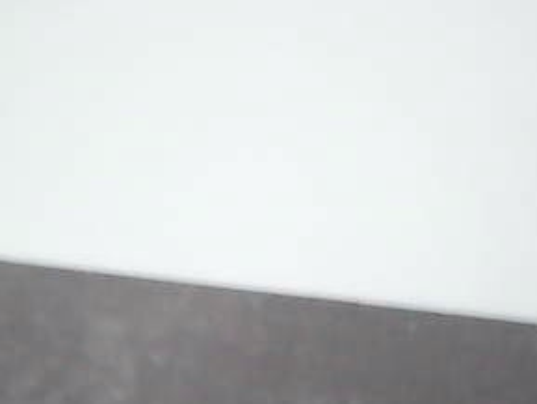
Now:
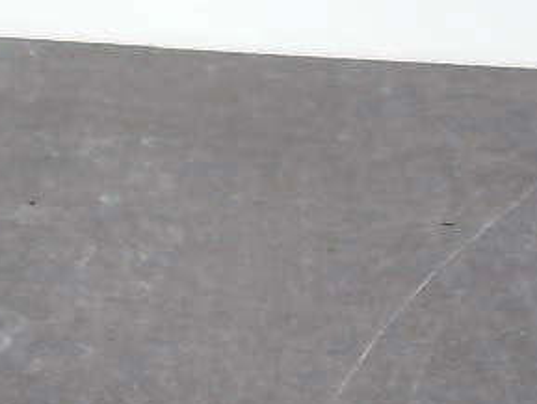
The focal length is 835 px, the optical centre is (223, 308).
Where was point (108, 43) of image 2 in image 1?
[320, 297]
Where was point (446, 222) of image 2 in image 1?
out of view
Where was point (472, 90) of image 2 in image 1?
out of view
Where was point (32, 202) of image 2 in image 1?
out of view
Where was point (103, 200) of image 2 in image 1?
out of view
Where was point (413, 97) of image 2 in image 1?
out of view
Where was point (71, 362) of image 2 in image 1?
out of view
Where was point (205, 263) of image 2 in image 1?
out of view
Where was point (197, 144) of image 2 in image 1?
out of view
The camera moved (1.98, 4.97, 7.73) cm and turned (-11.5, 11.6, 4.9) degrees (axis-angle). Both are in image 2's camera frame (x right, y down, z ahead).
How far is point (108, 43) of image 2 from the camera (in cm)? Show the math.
In image 1: (320, 297)
Lens distortion: small
With the camera's turn undone = (320, 297) rotated by (11.5, -11.6, -4.9) degrees = (142, 125)
Disparity in y = 125 − 43 = 82 px
Pixels from centre = 125 − 308 = -183 px
Depth = (focal length × move down − pixels from centre × move ahead) ÷ disparity = (835 × 4.97 − (-183) × 7.73) ÷ 82 = (4149.95 − (-1414.59)) ÷ 82 = 5564.54 ÷ 82 = 67.9 cm
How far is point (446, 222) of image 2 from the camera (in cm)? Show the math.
In image 1: out of view, so can't triangulate
Depth ≈ 46.3 cm
